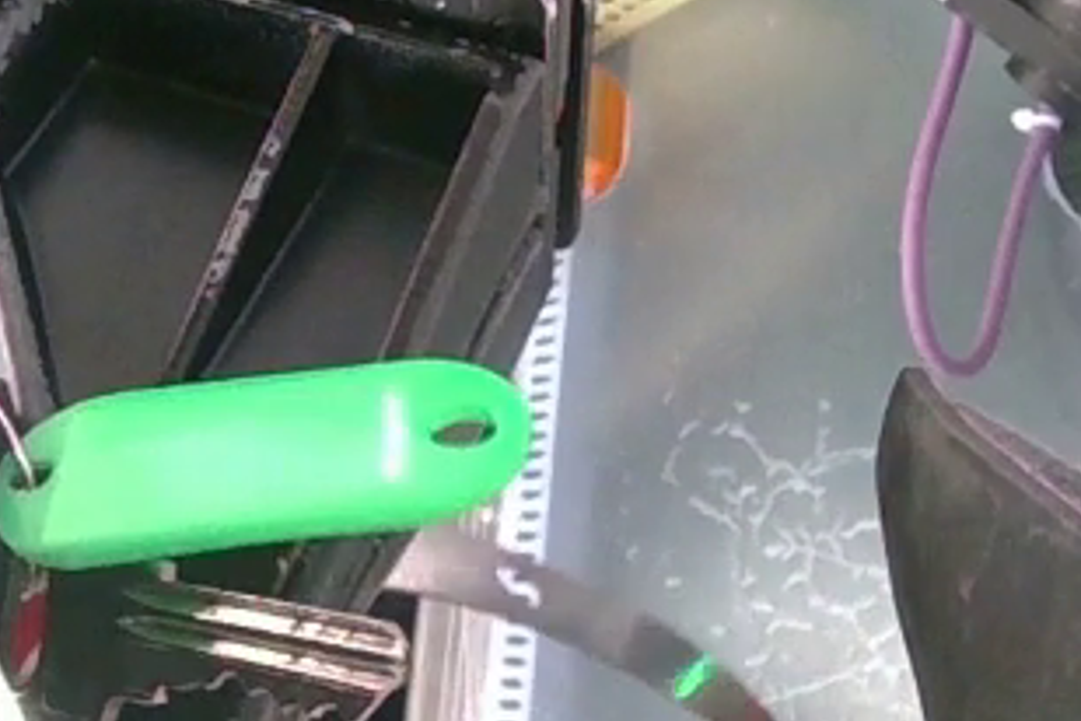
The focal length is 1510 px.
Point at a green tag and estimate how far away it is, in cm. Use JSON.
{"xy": [362, 449], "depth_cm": 11.7}
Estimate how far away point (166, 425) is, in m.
0.13
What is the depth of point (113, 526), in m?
0.12
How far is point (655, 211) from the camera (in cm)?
78.1
